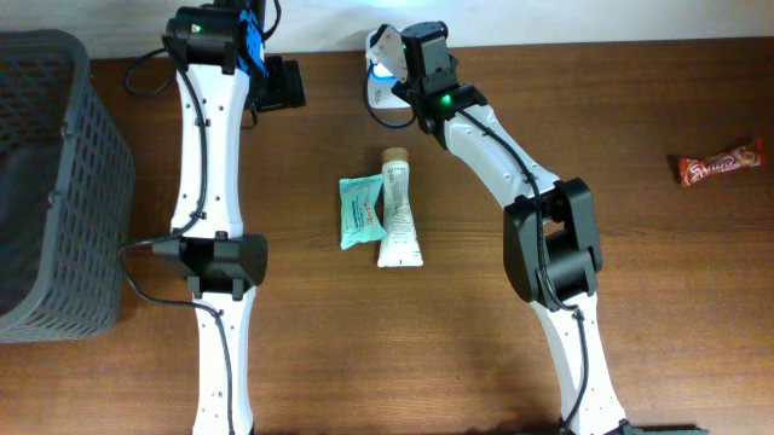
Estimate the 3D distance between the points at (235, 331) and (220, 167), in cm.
20.4
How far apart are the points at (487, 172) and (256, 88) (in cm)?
30.5
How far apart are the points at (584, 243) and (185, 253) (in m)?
0.445
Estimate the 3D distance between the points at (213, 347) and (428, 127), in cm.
38.6
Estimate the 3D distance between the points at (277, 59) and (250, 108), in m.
0.075
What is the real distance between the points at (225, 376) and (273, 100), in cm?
35.8
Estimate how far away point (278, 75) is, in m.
0.745
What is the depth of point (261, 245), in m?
0.656
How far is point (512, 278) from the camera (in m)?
0.645
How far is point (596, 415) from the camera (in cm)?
66.0
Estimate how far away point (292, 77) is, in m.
0.766
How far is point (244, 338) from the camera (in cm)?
68.8
